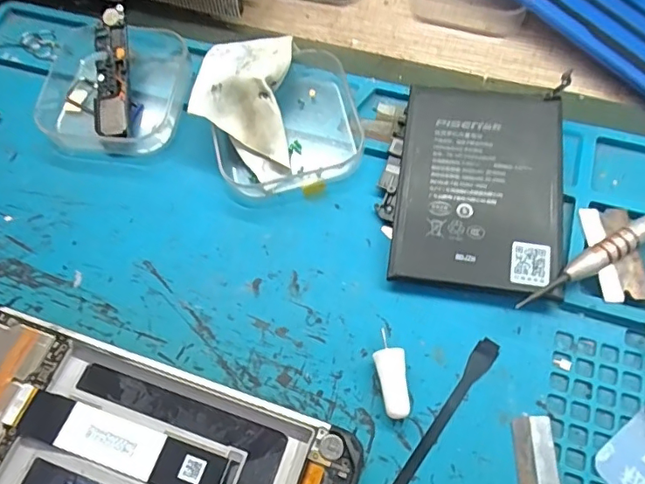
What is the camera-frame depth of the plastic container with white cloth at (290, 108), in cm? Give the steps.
Opposite edges: (187, 112), (357, 112)
Physical size across the view ≈ 7.4 cm
Size in the image = 357 − 187 = 170 px
Focal length ≈ 520 px
Depth = focal length × physical size / size in the image = 520 × 7.4 / 170 = 22.6 cm
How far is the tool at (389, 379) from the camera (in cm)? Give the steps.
Opposite edges: (381, 327), (403, 419)
Physical size across the view ≈ 3.3 cm
Size in the image = √((403 − 381)² + (419 − 327)²) = 95 px
Depth = focal length × physical size / size in the image = 520 × 3.3 / 95 = 18.1 cm
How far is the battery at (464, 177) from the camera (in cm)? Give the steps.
Opposite edges: (474, 91), (474, 287)
Physical size across the view ≈ 7.9 cm
Size in the image = 287 − 91 = 196 px
Depth = focal length × physical size / size in the image = 520 × 7.9 / 196 = 21.0 cm
